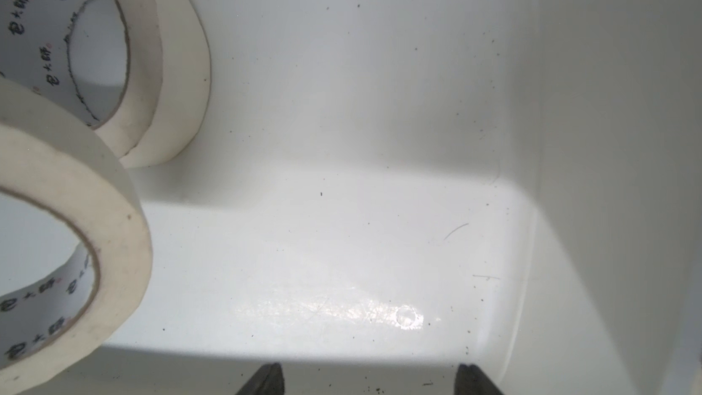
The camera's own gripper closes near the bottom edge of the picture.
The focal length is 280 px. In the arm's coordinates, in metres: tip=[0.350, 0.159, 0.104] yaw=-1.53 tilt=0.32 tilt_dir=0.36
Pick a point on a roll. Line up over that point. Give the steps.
Roll: at (51, 171)
Spot straight below the gripper: (389, 278)
Offset right in the image ≈ -0.085 m
Offset up in the image ≈ 0.065 m
Image right, in the arm's axes = (cos(yaw), sin(yaw)) = (cos(-1.53), sin(-1.53)) = (0.041, -0.999)
Image up, in the arm's axes = (-sin(yaw), cos(yaw)) = (0.999, 0.041)
Move = offset right * image right + offset up * image up = -0.085 * (0.041, -0.999) + 0.065 * (0.999, 0.041) = (0.061, 0.088) m
Target = tip + move = (0.350, 0.159) + (0.061, 0.088) = (0.411, 0.247) m
Distance to move = sqrt(0.061^2 + 0.088^2) = 0.107 m
Lined up to begin with (within 0.02 m)? 0.107 >= 0.02, so no
